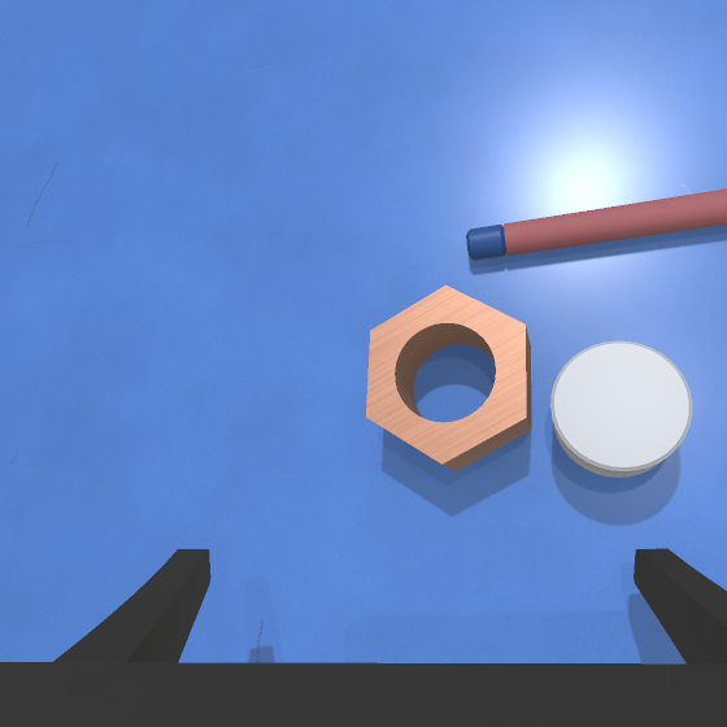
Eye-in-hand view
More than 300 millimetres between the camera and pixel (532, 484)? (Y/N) N.
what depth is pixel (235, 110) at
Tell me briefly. 222 millimetres from the camera.
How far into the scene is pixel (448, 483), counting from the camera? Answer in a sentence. It's roughly 171 millimetres from the lens.
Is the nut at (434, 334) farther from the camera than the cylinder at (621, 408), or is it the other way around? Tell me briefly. Looks like the nut.
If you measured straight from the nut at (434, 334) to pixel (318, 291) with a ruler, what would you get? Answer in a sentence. That's roughly 45 millimetres.
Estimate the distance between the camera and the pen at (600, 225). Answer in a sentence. It's roughly 166 millimetres from the lens.
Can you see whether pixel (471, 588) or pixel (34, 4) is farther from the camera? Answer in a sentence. Pixel (34, 4) is further away.
